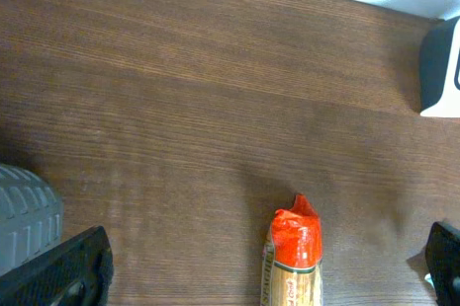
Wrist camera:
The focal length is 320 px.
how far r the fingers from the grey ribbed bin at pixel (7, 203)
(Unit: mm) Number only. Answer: 236
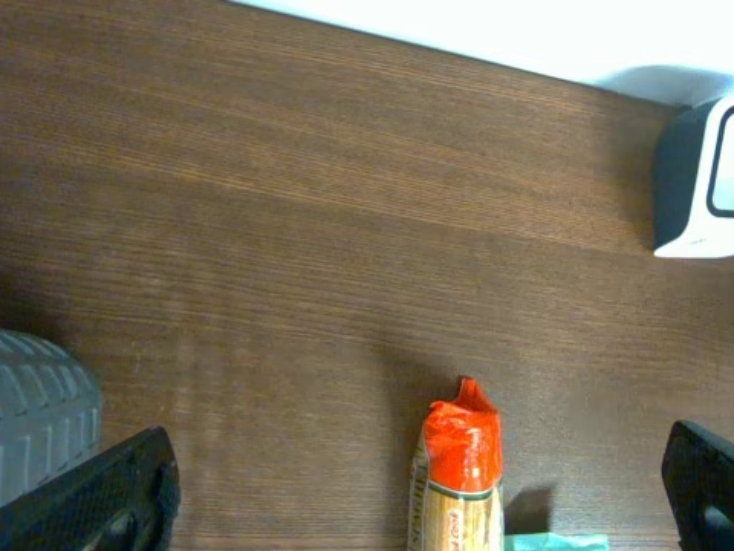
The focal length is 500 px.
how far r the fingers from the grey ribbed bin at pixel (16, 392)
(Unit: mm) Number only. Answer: 236
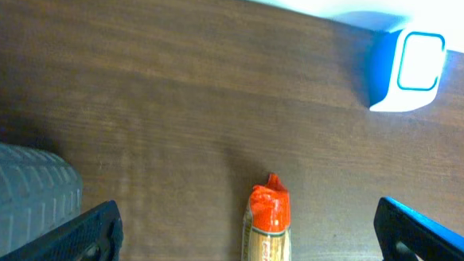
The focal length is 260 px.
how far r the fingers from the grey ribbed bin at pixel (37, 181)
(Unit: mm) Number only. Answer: 235
